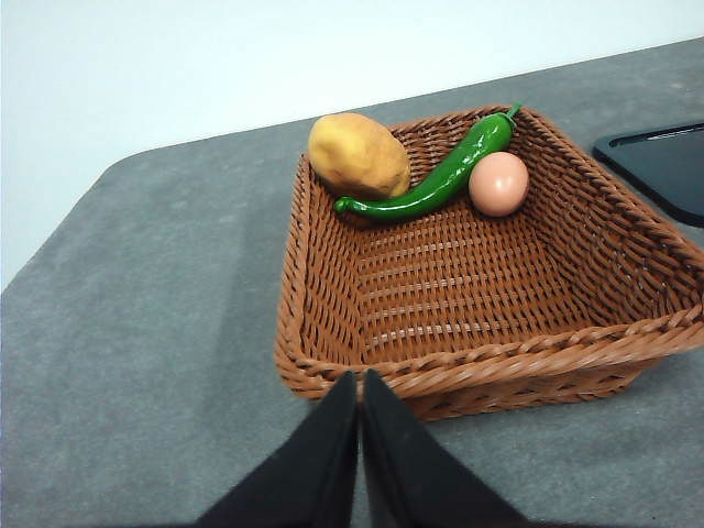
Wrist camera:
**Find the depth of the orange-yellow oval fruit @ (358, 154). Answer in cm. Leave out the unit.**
35.6

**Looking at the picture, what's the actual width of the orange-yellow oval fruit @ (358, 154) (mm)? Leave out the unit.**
78

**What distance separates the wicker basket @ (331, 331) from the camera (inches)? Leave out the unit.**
10.6

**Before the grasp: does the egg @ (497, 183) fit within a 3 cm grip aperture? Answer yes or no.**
No.

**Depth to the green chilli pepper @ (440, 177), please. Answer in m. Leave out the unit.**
0.390

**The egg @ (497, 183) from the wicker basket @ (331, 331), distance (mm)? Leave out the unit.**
170

